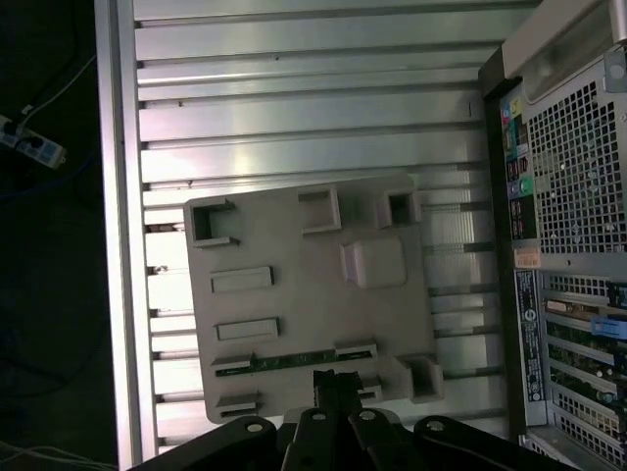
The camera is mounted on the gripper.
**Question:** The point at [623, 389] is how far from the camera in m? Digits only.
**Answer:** 0.250

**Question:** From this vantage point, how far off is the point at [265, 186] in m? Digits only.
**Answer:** 0.369

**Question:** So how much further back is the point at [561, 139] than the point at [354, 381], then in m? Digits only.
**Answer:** 0.128

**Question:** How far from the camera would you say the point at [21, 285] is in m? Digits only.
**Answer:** 1.149

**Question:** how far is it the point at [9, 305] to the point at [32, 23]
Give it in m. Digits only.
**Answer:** 0.879

